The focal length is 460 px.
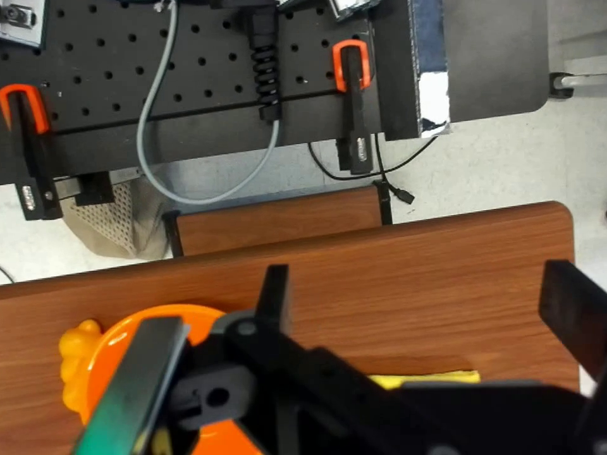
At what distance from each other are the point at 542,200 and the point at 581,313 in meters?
1.115

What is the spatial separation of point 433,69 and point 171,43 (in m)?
0.210

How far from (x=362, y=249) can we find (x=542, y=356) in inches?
7.86

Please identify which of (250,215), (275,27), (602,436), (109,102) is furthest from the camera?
(250,215)

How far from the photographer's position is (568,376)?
417 mm

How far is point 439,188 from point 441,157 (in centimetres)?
7.5

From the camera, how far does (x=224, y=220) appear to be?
1.040m

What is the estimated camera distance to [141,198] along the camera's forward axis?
3.377ft

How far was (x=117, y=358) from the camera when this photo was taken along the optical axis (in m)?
0.386

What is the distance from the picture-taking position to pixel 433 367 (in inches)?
16.34

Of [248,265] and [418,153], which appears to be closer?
[248,265]

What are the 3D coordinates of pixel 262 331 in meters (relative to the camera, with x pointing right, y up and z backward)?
(-0.010, -0.025, -0.114)

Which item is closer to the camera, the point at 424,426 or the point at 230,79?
the point at 424,426

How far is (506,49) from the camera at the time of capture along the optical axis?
38.2 cm

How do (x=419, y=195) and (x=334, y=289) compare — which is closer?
(x=334, y=289)

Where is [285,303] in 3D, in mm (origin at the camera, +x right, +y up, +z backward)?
(-5, -22, -133)

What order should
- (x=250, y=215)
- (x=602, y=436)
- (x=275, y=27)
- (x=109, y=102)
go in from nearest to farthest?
1. (x=602, y=436)
2. (x=275, y=27)
3. (x=109, y=102)
4. (x=250, y=215)

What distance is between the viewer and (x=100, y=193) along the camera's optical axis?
1.545 feet

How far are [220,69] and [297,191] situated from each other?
71.9cm

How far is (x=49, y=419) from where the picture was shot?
1.394ft

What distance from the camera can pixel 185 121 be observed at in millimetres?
394

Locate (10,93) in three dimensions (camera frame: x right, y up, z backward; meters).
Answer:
(-0.224, 0.103, -0.377)

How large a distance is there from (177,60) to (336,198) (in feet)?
2.218
